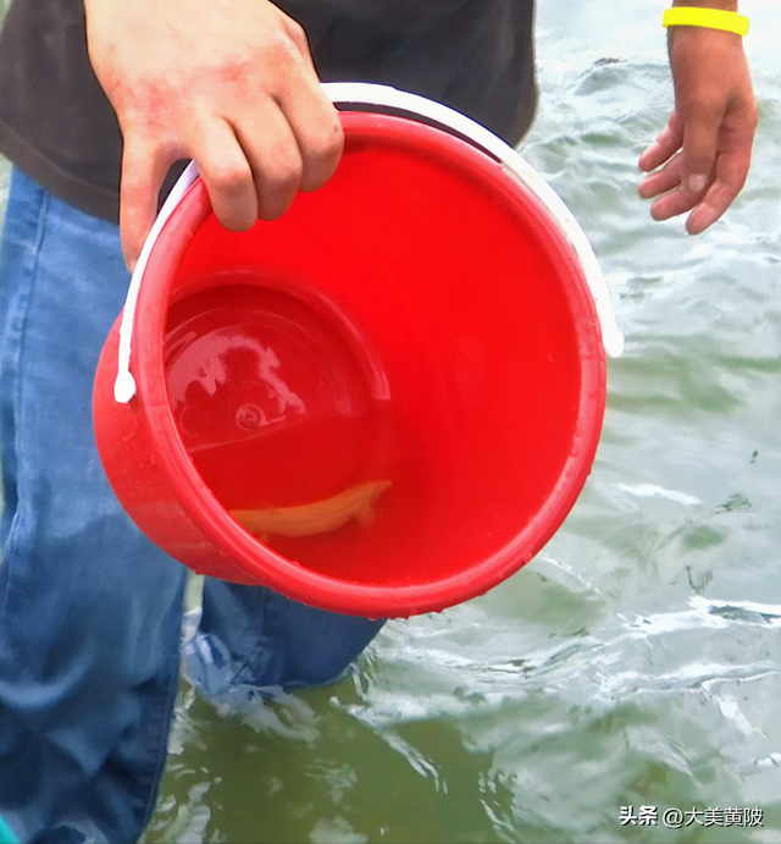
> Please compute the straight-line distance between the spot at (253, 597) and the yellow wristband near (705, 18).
As the crow flies, the spot at (253, 597) to the yellow wristband near (705, 18) is 60.2 cm.
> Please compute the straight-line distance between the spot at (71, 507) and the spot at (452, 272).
As the crow flies, the spot at (71, 507) to the spot at (452, 272) is 31.6 cm.
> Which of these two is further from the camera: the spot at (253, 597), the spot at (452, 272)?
Of the spot at (253, 597) and the spot at (452, 272), the one farther from the camera is the spot at (253, 597).
